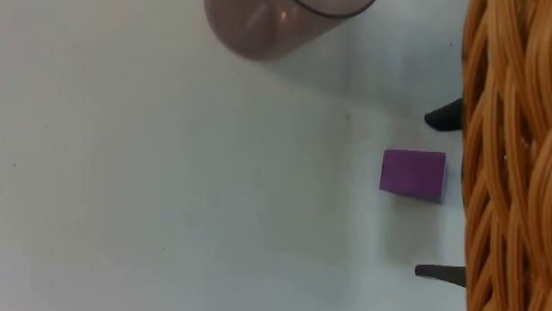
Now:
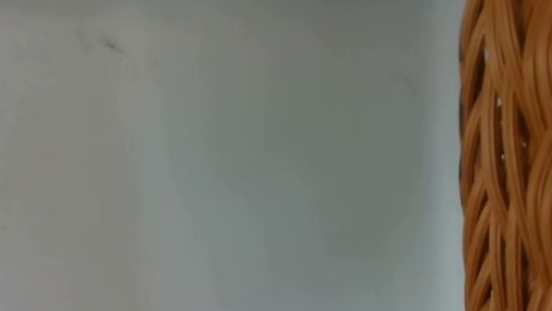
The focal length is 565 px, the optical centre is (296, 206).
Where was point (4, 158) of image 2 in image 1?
[277, 171]
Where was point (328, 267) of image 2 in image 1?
[435, 296]
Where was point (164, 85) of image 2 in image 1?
[362, 152]
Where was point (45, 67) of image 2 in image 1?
[307, 127]
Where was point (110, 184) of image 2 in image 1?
[324, 201]
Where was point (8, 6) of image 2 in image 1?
[298, 92]
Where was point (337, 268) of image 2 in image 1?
[441, 299]
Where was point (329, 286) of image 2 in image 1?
[434, 310]
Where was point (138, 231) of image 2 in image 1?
[332, 234]
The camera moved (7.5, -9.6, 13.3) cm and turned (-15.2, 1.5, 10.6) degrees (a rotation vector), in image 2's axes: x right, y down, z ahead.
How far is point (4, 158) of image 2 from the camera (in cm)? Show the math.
In image 1: (277, 171)
Lens distortion: small
With the camera's turn undone = (277, 171) rotated by (15.2, -1.5, -10.6) degrees = (240, 21)
Disparity in x = 240 - 4 = 236 px
Pixels from centre = 240 - 296 = -56 px
Depth = (focal length * move right - pixels from centre * move ahead) / disparity = (565 * 7.5 - (-56) * 13.3) / 236 = (4237.5 - (-744.8)) / 236 = 4982.3 / 236 = 21.1 cm
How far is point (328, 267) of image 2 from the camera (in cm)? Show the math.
In image 1: (435, 296)
Lens distortion: small
With the camera's turn undone = (435, 296) rotated by (15.2, -1.5, -10.6) degrees = (419, 120)
Disparity in y = 120 - 267 = -147 px
Pixels from centre = 120 - 206 = -86 px
Depth = (focal length * move down - pixels from centre * move ahead) / disparity = (565 * (-9.6) - (-86) * 13.3) / (-147) = (-5424 - (-1143.8)) / (-147) = -4280.2 / (-147) = 29.1 cm
